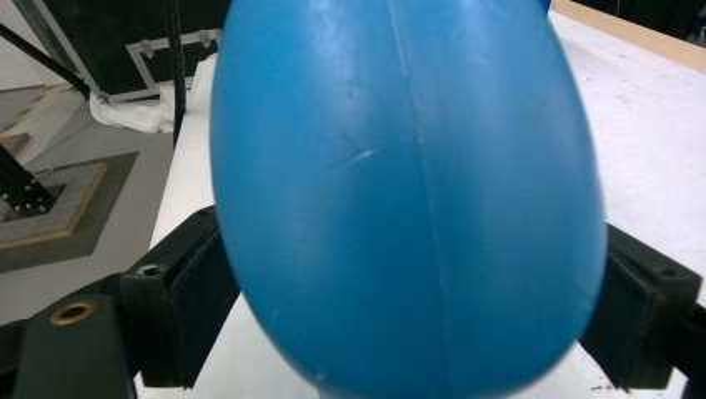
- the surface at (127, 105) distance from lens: 1.826 meters.
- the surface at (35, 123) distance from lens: 1.976 meters.
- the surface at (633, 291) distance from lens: 0.066 meters.
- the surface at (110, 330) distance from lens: 0.055 meters.
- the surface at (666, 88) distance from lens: 0.327 meters.
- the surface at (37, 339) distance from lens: 0.052 meters.
